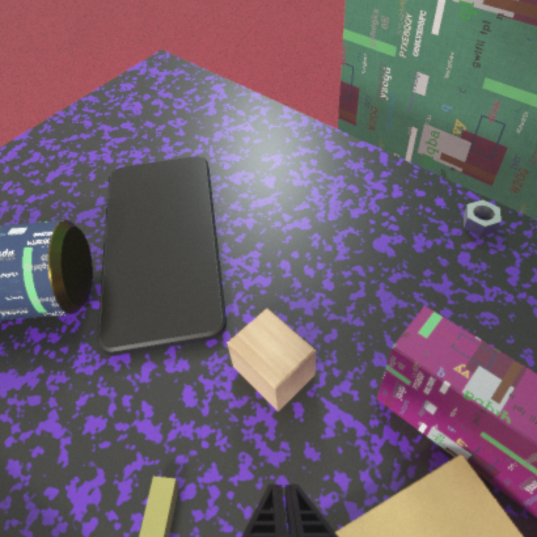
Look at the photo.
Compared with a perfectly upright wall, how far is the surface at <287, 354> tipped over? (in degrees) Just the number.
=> 90
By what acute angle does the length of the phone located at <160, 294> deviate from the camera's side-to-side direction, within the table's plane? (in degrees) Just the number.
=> 81
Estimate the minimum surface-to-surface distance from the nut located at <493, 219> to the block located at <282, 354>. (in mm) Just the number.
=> 137
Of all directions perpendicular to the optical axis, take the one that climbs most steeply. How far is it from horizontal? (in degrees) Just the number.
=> 36
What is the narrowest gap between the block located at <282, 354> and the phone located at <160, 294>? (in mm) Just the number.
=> 19
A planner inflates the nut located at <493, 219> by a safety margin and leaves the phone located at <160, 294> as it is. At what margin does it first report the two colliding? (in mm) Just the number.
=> 154
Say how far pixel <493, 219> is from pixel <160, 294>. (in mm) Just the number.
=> 204
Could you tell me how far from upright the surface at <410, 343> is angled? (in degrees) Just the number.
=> 90
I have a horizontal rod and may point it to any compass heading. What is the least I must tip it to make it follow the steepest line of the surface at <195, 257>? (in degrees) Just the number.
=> 0
